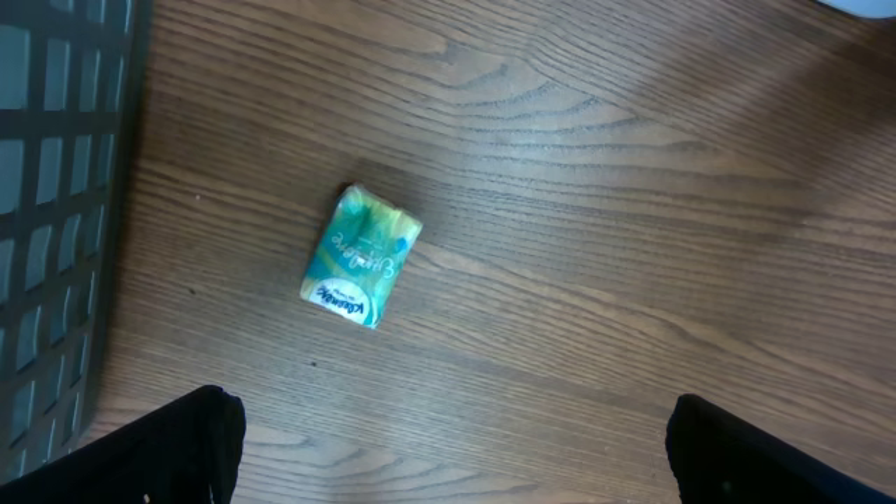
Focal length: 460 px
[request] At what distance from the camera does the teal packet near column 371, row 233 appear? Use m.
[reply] 0.263m
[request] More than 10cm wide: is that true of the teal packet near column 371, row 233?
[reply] no
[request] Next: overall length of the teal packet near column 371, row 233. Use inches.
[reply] 2.8in
